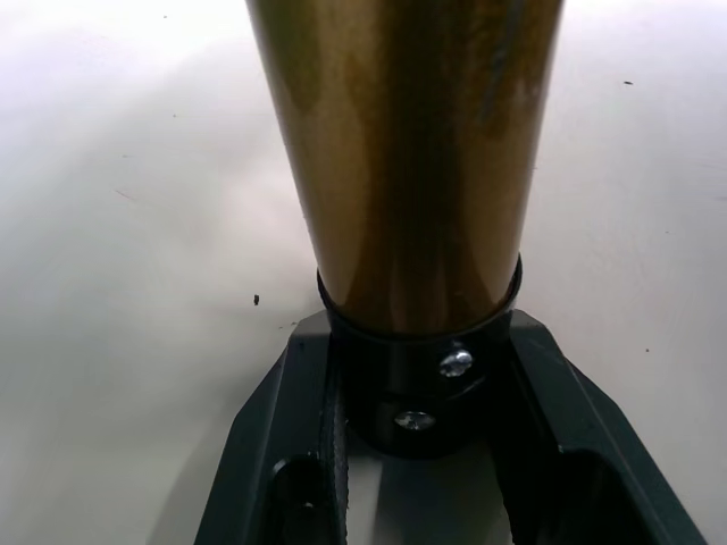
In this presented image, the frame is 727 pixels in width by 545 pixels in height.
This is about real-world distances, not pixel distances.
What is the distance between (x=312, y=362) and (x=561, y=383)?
36mm

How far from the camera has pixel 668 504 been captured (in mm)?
56

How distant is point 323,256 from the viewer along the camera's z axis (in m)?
0.062

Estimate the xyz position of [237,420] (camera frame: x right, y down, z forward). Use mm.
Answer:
(-18, 21, 64)

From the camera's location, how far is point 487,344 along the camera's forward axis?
6.6 centimetres

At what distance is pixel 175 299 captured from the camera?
11.3cm

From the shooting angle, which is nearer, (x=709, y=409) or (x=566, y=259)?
(x=709, y=409)

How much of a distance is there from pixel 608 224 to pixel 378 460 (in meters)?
0.087

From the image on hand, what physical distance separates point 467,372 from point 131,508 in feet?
0.220

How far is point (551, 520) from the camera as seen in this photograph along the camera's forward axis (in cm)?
6.3

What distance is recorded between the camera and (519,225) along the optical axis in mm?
59

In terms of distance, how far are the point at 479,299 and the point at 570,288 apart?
57 millimetres

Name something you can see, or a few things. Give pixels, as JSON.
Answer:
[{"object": "hand pump", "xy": [403, 159]}]

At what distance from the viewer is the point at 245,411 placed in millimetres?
65

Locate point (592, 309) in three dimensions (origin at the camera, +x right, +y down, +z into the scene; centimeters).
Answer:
(5.2, 0.9, 10.2)

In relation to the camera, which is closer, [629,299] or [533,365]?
[533,365]

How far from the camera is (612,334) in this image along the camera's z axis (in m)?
0.097
